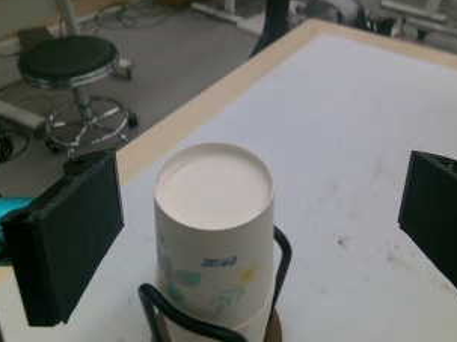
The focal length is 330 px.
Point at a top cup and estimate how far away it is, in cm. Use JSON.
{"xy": [214, 207], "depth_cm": 13.4}
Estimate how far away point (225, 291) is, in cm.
15.0
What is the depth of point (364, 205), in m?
0.382
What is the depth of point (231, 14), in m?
2.302
